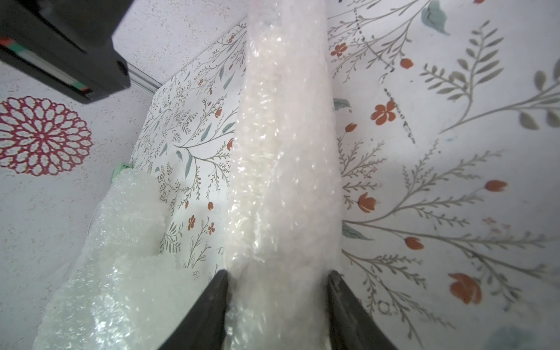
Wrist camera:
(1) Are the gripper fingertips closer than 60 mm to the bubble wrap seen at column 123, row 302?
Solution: no
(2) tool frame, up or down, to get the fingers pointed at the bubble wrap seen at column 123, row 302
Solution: down
